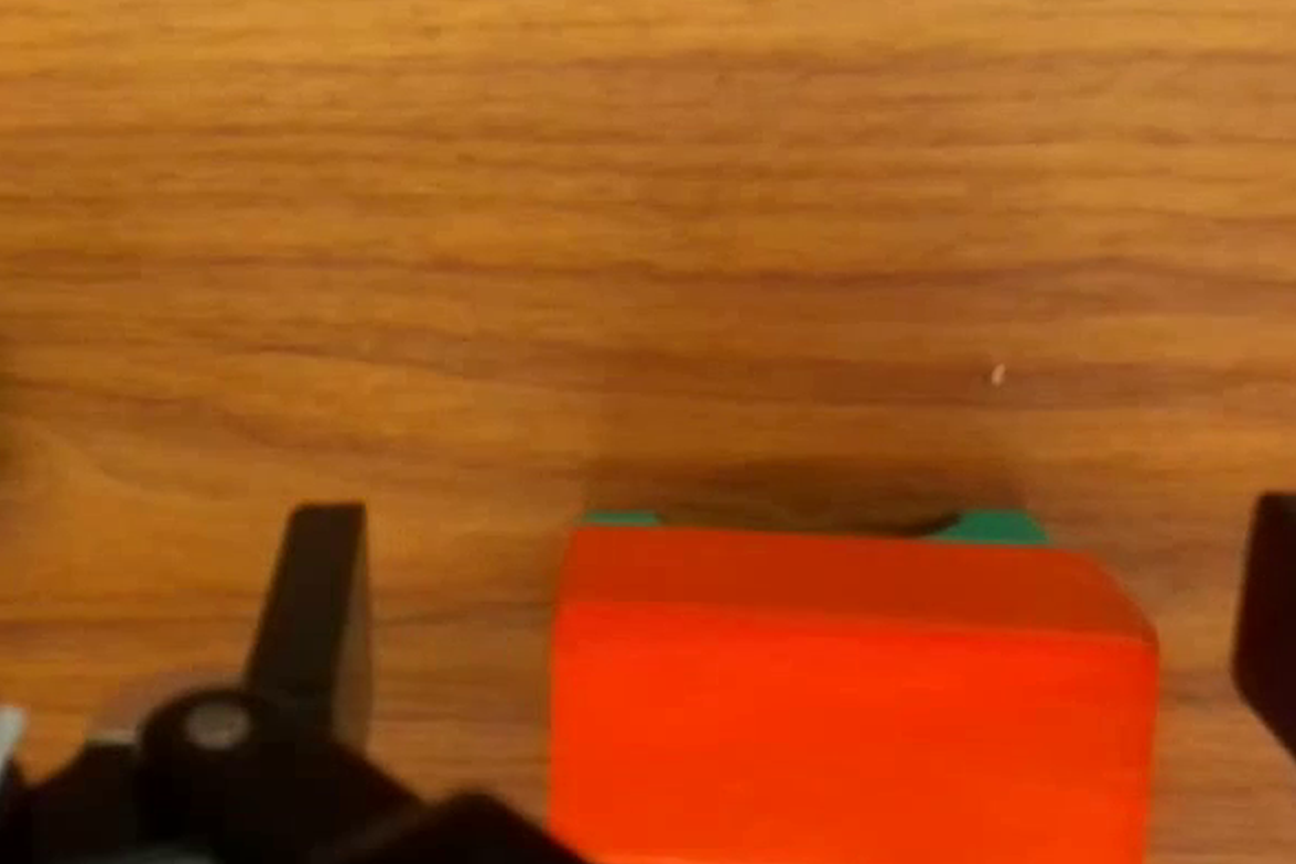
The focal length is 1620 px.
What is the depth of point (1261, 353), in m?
0.217
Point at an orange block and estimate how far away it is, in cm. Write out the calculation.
Location: (851, 724)
Edge pixels: (550, 696), (1155, 729)
Apparent size = sqrt((1155 - 550)^2 + (729 - 696)^2) = 606 px
Actual size: about 6.4 cm
Depth = focal length * actual size / apparent size = 1620 * 6.4 / 606 = 17.1 cm
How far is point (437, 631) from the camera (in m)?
0.236
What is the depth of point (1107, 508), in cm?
22.3
